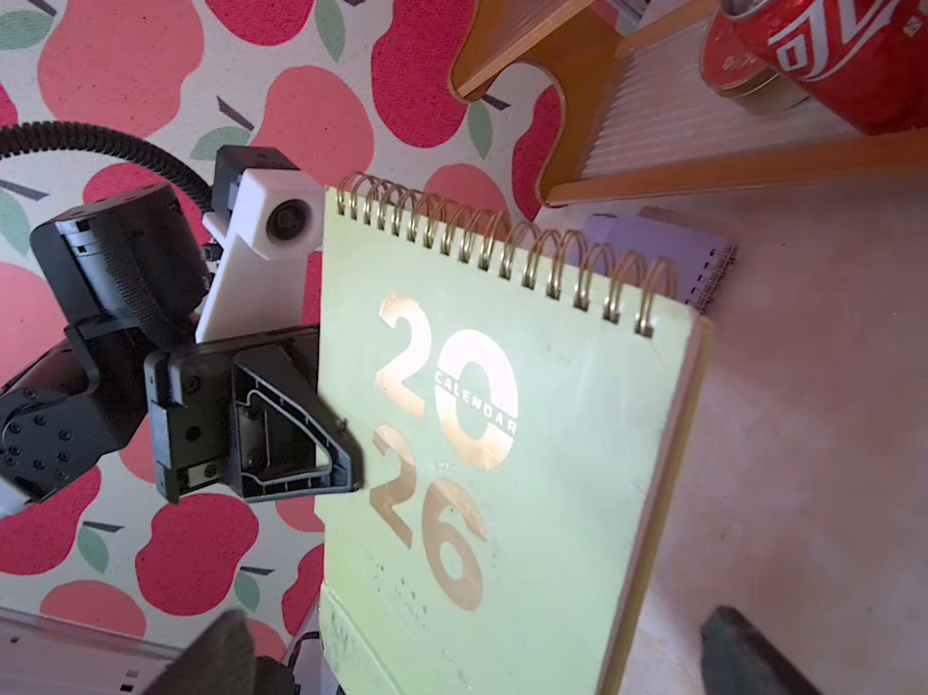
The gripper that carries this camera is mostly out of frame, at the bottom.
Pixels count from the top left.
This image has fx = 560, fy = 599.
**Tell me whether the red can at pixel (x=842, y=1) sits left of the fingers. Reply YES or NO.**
NO

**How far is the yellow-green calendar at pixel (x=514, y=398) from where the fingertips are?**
about 0.057 metres

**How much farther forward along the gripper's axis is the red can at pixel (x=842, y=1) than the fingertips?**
about 0.201 metres

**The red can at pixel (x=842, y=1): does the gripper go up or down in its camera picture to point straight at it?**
up

